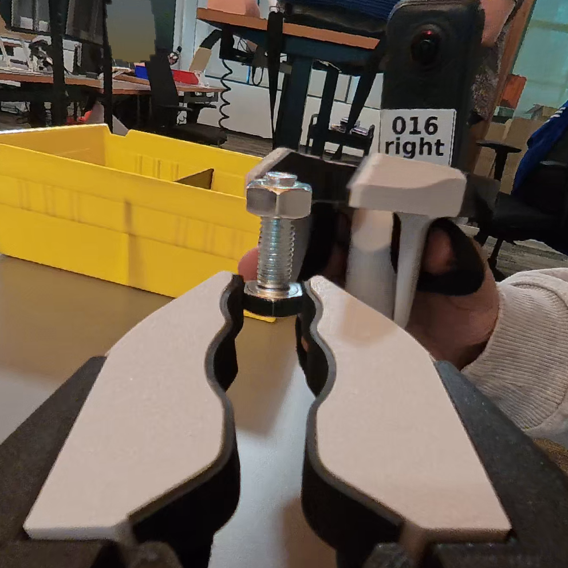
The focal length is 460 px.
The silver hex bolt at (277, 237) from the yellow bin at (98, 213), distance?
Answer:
The actual distance between the silver hex bolt at (277, 237) and the yellow bin at (98, 213) is close to 29.6 cm.
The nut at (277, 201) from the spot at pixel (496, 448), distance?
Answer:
The actual distance between the nut at (277, 201) and the spot at pixel (496, 448) is close to 7.3 cm.
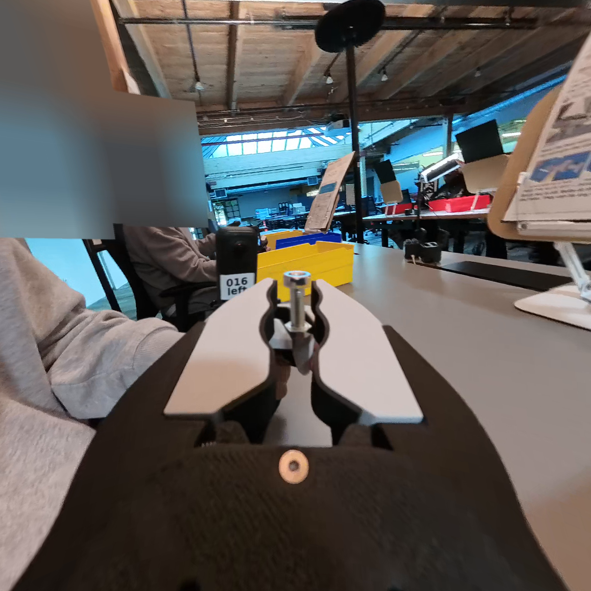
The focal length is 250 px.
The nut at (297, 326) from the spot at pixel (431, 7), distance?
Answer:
The actual distance between the nut at (297, 326) and the spot at pixel (431, 7) is close to 531.6 cm.
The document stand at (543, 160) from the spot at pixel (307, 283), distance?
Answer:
The actual distance between the document stand at (543, 160) and the spot at pixel (307, 283) is close to 46.3 cm.
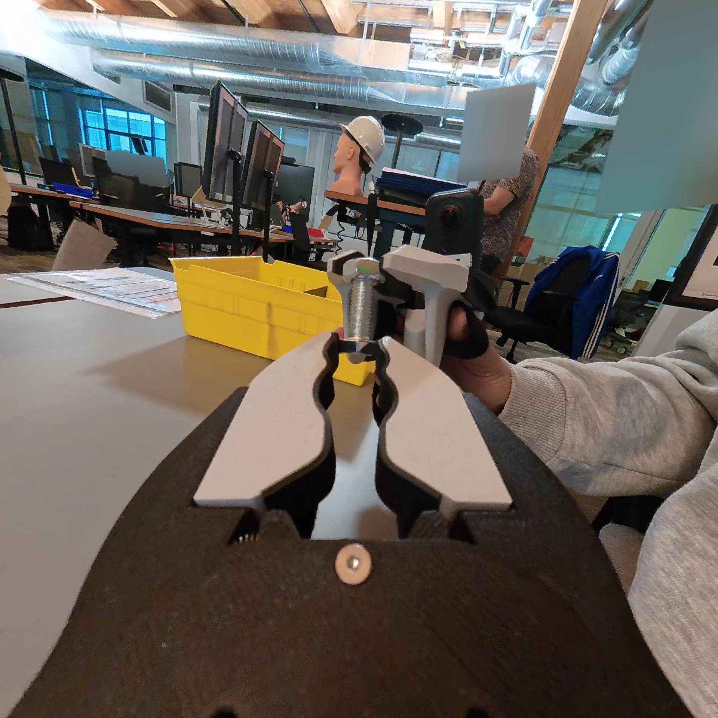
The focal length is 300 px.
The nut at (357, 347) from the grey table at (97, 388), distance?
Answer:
The actual distance between the nut at (357, 347) and the grey table at (97, 388) is close to 29.0 cm.
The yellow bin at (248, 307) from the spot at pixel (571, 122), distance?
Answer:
The actual distance between the yellow bin at (248, 307) and the spot at pixel (571, 122) is close to 454.7 cm.
